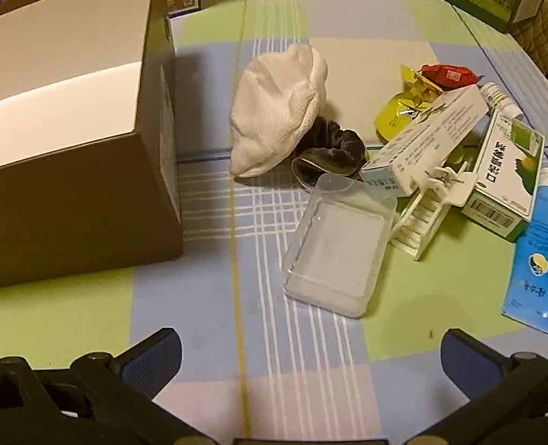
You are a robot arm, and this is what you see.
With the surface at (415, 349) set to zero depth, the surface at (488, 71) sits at 16 centimetres.
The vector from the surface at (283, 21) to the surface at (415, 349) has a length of 39 centimetres.
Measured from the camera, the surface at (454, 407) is 20 centimetres away.
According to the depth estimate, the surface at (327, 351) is 23 centimetres from the camera.
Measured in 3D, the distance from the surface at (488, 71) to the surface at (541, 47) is 42 centimetres.
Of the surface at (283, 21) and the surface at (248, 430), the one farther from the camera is the surface at (283, 21).
